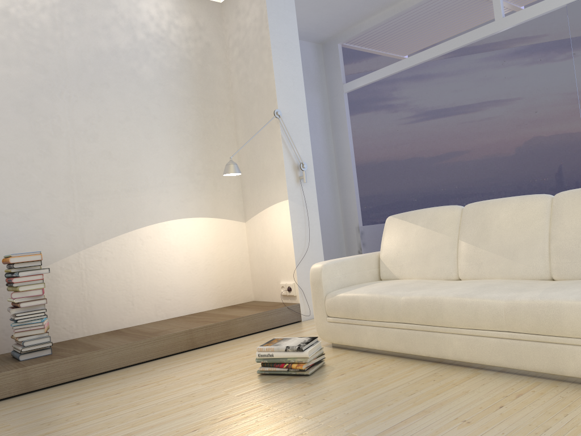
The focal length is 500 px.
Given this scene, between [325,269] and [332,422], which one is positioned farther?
[325,269]

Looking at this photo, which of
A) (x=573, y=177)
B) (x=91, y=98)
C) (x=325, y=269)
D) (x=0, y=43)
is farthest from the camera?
(x=573, y=177)

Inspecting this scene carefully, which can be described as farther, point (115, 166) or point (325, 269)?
point (115, 166)

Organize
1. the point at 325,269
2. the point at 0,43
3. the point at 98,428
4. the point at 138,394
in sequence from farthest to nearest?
the point at 0,43, the point at 325,269, the point at 138,394, the point at 98,428

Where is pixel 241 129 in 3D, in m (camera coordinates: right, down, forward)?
(-0.48, -0.87, 4.96)

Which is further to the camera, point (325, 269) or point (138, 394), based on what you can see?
point (325, 269)

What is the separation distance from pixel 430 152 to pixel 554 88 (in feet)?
8.74

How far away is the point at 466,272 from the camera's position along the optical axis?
3.15m

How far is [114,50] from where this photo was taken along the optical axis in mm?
4334

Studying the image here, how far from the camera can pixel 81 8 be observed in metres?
4.19

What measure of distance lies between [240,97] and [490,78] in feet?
23.5

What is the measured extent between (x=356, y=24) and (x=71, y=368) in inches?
227

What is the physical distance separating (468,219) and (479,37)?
3.38m

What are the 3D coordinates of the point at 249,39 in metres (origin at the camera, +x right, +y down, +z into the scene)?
(-0.38, -1.69, 4.75)

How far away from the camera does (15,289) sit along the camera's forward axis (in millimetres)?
3335

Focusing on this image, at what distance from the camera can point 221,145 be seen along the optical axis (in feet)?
16.2

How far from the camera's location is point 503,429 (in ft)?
5.97

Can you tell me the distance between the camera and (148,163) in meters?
4.43

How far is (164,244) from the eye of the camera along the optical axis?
175 inches

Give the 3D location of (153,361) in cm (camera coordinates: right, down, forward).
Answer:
(-97, 101, 355)

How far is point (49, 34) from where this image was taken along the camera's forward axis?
4.00m

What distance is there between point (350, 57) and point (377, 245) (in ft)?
17.7

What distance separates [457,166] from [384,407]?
890 centimetres
